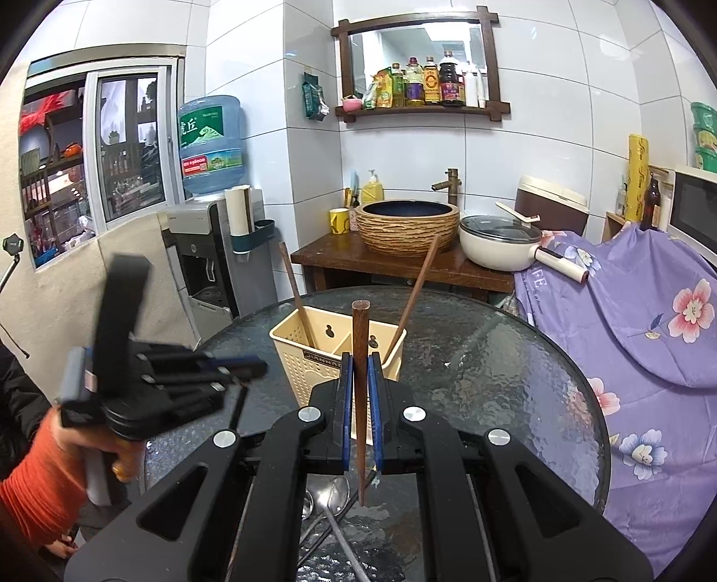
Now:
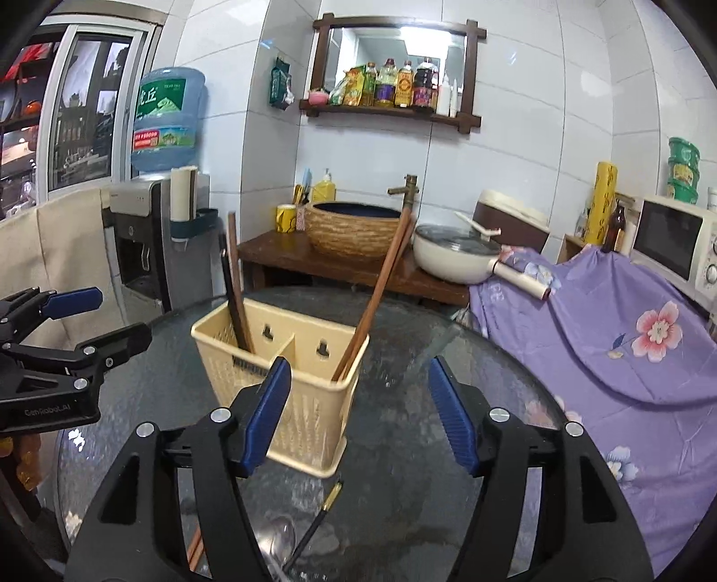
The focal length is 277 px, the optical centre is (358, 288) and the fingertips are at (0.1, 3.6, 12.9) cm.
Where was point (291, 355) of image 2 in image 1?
[349, 349]
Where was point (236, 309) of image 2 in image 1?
[303, 313]
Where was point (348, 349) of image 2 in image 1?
[392, 342]
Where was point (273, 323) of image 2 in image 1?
[332, 323]
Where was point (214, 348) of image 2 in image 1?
[289, 347]
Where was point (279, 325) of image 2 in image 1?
[338, 324]
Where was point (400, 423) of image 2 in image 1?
[446, 404]
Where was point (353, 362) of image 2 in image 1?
[390, 354]
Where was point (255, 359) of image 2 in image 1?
[320, 352]
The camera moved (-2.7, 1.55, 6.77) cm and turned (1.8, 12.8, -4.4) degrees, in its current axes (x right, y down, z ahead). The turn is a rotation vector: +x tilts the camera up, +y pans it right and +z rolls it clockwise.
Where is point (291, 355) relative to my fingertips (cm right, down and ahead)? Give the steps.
Match in image 1: (349, 349)
Lens distortion: too large to triangulate
Depth by eye ≈ 25.5 cm
Right of the camera ≈ -6.4 cm
Down from the camera ≈ 6.4 cm
From the fingertips = (right, down, depth) - fingertips = (-6.4, 6.4, 25.5) - (0.1, 3.6, 12.9) = (-6.5, 2.8, 12.6) cm
Is that point where the fingertips would close? no
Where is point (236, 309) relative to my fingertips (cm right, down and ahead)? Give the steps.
Match in image 1: (303, 313)
Lens distortion: too large to triangulate
Depth by eye ≈ 25.2 cm
Right of the camera ≈ -12.0 cm
Down from the camera ≈ 2.0 cm
From the fingertips = (right, down, depth) - fingertips = (-12.0, 2.0, 25.2) - (0.1, 3.6, 12.9) = (-12.1, -1.6, 12.3) cm
Is that point where the fingertips would close? no
